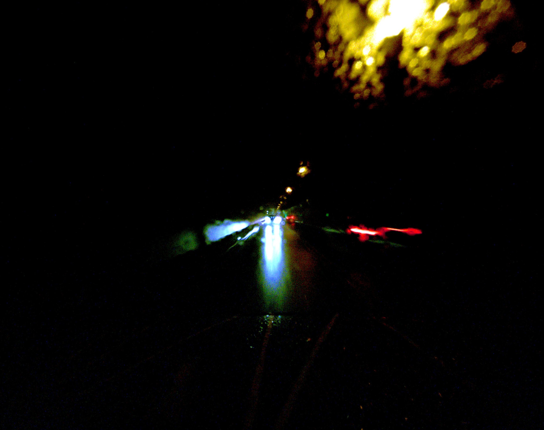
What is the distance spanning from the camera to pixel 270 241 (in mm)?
12361

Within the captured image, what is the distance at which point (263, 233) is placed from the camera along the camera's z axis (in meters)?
18.0

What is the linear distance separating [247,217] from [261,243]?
14.4 meters

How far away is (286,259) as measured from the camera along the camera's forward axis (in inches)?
288

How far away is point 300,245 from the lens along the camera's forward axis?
420 inches

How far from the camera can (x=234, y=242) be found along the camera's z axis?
11232 millimetres

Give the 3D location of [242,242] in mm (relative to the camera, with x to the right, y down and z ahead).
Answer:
(-1981, 1644, 12452)

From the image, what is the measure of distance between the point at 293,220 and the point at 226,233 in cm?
2464

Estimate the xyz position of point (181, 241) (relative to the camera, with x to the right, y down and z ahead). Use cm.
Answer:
(-342, 92, 715)

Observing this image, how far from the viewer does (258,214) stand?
44740 millimetres

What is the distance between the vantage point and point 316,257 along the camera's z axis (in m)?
7.36

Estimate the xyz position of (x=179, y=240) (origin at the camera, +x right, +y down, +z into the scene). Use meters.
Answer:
(-3.40, 0.85, 6.93)

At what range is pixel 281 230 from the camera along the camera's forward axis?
69.9 feet

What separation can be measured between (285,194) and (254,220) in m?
7.83

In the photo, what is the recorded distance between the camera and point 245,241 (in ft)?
41.3

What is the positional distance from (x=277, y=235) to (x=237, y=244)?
558cm
